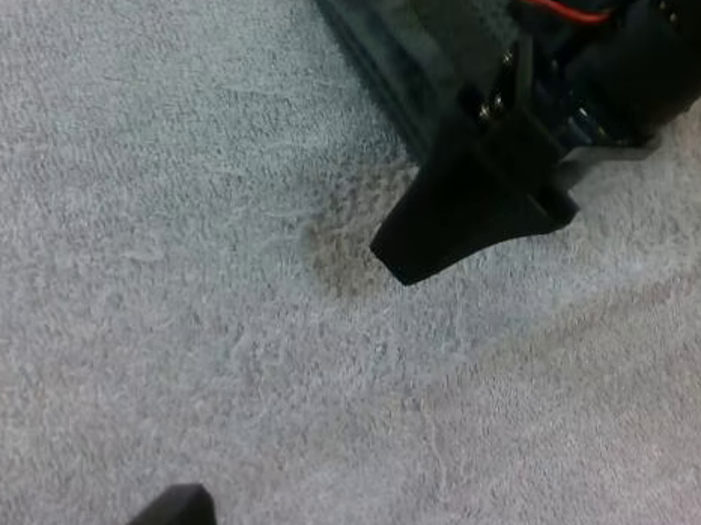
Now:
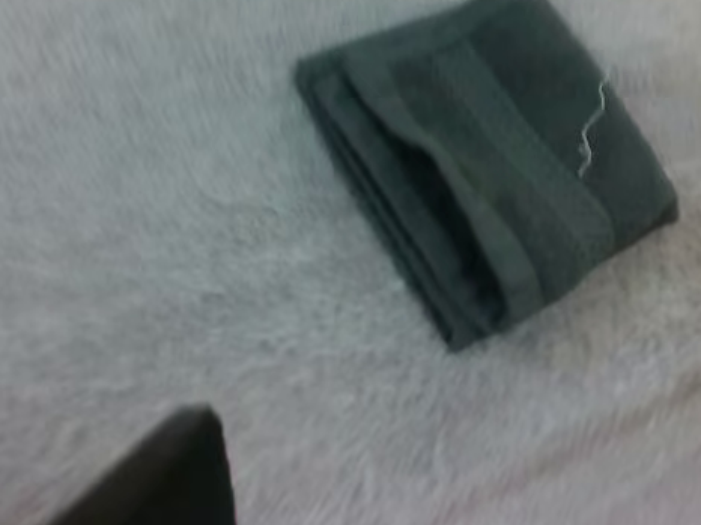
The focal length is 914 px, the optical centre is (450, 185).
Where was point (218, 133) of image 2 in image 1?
[230, 25]
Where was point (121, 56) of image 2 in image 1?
out of view
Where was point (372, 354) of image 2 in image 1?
hidden
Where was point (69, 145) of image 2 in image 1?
[86, 36]
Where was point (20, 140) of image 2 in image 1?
[38, 31]
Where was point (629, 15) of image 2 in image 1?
out of view
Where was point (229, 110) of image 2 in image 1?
[239, 4]
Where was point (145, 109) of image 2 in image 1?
[157, 2]
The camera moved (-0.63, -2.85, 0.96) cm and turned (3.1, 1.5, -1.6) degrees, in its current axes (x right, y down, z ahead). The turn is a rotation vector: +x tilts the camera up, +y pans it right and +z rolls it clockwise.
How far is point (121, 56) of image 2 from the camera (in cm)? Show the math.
In image 1: out of view, so can't triangulate
Depth ~ 39.3 cm
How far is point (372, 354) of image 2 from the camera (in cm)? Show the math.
In image 1: hidden, so can't triangulate
Depth ~ 38.0 cm
